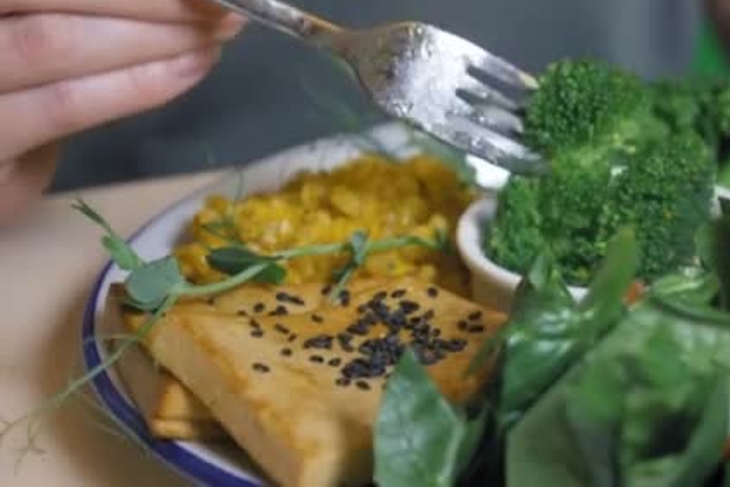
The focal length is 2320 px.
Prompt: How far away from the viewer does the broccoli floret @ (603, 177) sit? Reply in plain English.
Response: The broccoli floret @ (603, 177) lies at roughly 63.3 cm from the camera.

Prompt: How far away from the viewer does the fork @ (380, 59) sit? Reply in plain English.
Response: The fork @ (380, 59) lies at roughly 62.4 cm from the camera.

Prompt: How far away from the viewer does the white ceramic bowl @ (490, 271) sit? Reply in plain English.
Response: The white ceramic bowl @ (490, 271) lies at roughly 61.2 cm from the camera.

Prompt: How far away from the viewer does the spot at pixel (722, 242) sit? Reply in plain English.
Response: The spot at pixel (722, 242) lies at roughly 54.4 cm from the camera.

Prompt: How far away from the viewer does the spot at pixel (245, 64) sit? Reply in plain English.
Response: The spot at pixel (245, 64) lies at roughly 85.7 cm from the camera.

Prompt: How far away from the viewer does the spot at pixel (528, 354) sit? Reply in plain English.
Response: The spot at pixel (528, 354) lies at roughly 50.1 cm from the camera.

